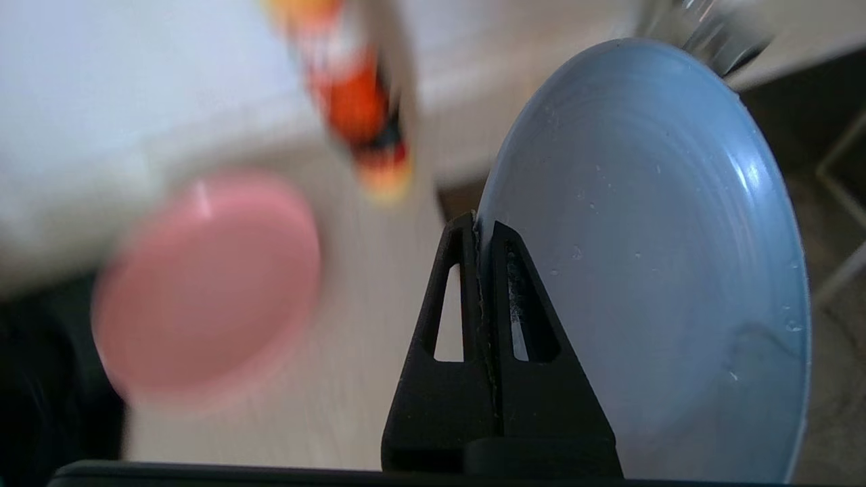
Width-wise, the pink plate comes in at 217 millimetres.
